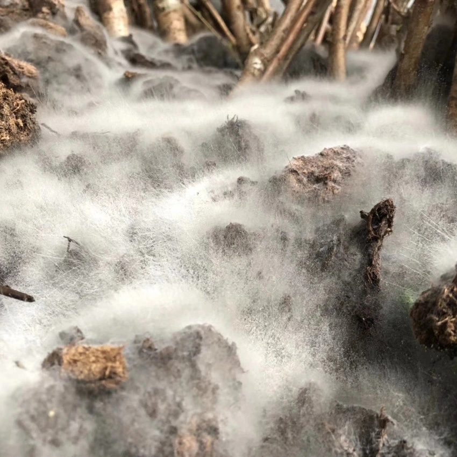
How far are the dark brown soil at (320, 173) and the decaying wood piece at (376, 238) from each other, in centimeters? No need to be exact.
~3 centimeters
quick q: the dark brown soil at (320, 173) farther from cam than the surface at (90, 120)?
No.
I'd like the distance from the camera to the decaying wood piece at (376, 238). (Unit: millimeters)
It's 203 millimeters away.
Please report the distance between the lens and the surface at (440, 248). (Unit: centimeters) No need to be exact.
It's roughly 21 centimeters from the lens.
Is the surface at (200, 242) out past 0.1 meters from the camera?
Yes.
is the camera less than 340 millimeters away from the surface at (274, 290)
Yes.
